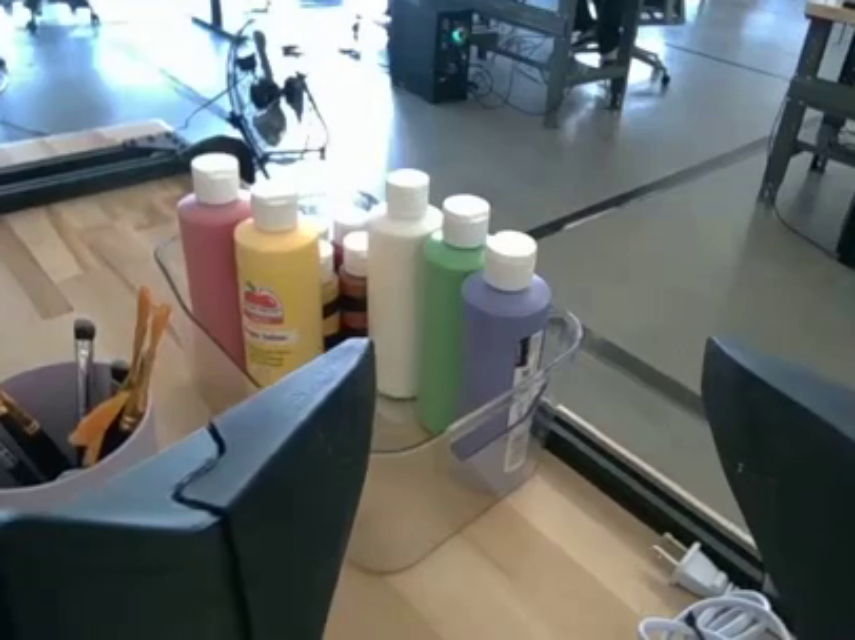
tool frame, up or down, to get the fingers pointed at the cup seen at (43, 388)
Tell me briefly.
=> Move down.
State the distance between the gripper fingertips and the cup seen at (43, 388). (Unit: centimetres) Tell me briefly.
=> Approximately 29.2cm.
